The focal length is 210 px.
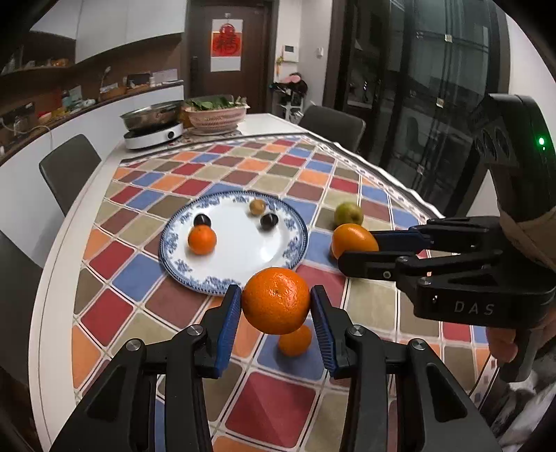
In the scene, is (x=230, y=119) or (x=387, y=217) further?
(x=230, y=119)

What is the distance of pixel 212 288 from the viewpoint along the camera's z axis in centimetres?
23.4

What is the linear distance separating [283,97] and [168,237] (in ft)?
7.230

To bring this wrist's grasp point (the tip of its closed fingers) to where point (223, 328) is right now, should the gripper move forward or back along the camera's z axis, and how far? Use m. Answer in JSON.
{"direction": "back", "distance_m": 0.049}

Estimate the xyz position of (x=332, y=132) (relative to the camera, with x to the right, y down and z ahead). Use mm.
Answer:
(238, -436, 799)

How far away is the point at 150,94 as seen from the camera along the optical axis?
1.287 meters

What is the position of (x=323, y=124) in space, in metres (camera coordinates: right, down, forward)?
(0.210, -0.496, 0.839)

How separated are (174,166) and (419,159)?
1457mm

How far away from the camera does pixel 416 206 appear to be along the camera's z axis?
1.445ft

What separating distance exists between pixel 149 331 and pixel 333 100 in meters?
2.154

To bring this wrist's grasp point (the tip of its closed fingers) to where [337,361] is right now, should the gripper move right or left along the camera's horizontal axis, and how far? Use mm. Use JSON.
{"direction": "right", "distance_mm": 23}

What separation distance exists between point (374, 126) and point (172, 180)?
1648 millimetres

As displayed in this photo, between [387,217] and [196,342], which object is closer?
[196,342]

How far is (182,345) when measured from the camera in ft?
0.216

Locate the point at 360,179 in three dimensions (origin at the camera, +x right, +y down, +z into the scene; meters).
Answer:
(0.222, -0.149, 0.512)

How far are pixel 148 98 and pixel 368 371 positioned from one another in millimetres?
2064

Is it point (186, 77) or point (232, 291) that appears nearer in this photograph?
point (232, 291)

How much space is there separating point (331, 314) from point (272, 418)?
0.461ft

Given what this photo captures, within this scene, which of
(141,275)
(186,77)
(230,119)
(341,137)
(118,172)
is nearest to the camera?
(141,275)

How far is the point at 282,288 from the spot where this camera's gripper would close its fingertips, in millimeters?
20

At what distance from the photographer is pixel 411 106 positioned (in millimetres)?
1039

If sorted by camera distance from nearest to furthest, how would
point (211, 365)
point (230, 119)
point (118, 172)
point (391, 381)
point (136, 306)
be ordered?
point (211, 365)
point (391, 381)
point (136, 306)
point (118, 172)
point (230, 119)

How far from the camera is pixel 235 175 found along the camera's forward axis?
475 millimetres

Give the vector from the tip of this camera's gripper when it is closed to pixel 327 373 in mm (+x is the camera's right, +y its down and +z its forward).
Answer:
(52, 102, 47)

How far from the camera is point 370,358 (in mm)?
60

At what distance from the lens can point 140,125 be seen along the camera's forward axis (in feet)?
1.912

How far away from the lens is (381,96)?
125.0 cm
